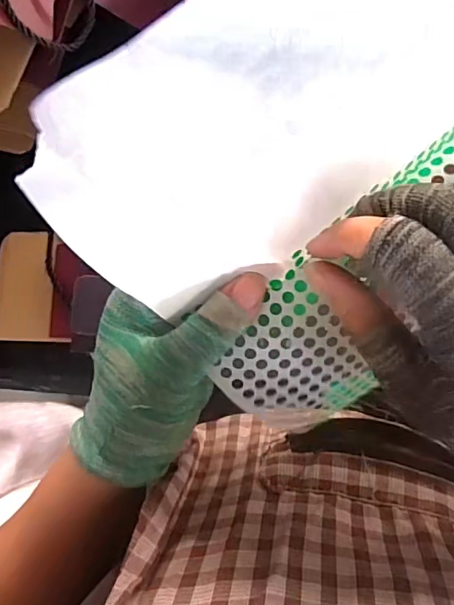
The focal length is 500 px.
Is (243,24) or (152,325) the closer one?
(243,24)

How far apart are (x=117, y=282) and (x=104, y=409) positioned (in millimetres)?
71

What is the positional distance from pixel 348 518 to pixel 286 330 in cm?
10.8

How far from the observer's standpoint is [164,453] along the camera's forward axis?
0.851ft

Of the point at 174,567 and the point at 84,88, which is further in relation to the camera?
the point at 174,567

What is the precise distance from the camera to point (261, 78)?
0.596 feet

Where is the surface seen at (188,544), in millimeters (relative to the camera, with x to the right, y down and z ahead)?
(-17, 112, 240)

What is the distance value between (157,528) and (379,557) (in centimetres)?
10.4

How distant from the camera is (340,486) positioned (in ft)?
0.900

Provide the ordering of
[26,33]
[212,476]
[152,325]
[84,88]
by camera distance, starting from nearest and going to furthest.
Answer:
[84,88] < [152,325] < [212,476] < [26,33]

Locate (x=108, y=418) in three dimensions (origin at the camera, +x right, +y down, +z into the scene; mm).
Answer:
(-55, 54, 243)

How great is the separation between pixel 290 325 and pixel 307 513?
0.099 m

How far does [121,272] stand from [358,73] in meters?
0.122

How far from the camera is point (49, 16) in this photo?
1.349 ft

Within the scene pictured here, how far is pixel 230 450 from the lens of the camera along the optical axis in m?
0.316

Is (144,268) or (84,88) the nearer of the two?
(84,88)

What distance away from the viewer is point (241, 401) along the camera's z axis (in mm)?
251

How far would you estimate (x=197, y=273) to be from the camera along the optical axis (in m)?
0.223

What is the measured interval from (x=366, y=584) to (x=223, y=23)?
0.784 feet

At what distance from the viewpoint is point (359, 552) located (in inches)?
9.37

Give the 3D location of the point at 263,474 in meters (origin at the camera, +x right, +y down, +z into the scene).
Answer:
(0.022, 0.095, 0.280)

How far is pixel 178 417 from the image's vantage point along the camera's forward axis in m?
0.241

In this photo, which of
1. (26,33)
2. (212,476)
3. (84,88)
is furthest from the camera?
(26,33)
